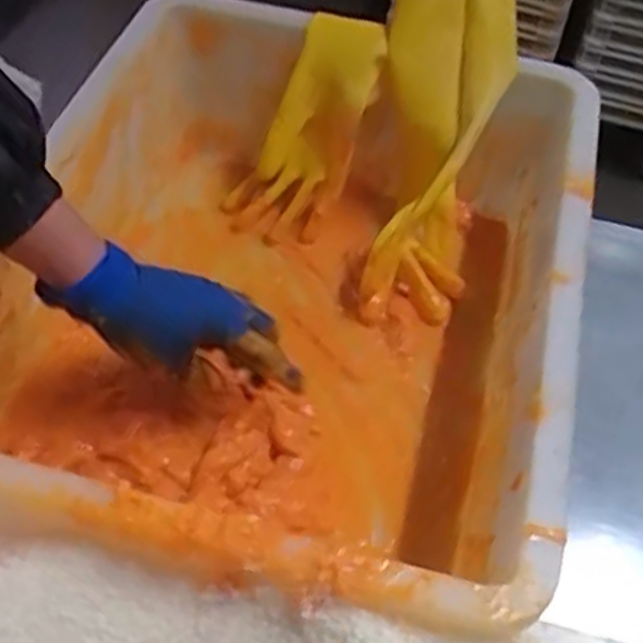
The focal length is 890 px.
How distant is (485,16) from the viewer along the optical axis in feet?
2.540

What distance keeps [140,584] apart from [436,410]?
12.17 inches

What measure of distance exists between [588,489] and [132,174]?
1.490 ft

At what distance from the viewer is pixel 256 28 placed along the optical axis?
31.01 inches

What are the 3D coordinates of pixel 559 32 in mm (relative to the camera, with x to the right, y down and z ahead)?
(523, -634, 2033)

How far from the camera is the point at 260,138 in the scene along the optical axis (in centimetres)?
83.1

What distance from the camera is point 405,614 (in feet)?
1.419

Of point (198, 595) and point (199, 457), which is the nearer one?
point (198, 595)

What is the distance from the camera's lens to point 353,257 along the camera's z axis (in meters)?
0.773

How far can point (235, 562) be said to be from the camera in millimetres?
430

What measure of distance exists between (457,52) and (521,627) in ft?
1.756

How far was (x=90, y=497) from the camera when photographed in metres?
0.436

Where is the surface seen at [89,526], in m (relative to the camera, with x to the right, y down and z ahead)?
(-0.117, 0.103, 0.442)

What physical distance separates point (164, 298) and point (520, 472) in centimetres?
23.4

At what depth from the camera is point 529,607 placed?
42.7cm

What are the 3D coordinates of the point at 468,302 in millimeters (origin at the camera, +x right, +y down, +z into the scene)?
(121, -15, 750)

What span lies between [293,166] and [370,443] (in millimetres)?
289

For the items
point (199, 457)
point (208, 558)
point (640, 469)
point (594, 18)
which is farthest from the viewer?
point (594, 18)

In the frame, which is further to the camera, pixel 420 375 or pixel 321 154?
pixel 321 154

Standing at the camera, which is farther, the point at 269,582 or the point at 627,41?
the point at 627,41

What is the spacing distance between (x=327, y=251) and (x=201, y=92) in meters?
0.192

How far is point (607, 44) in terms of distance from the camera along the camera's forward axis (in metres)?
2.018

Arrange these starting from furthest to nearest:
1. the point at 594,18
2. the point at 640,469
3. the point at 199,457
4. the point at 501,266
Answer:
the point at 594,18 > the point at 501,266 > the point at 640,469 > the point at 199,457
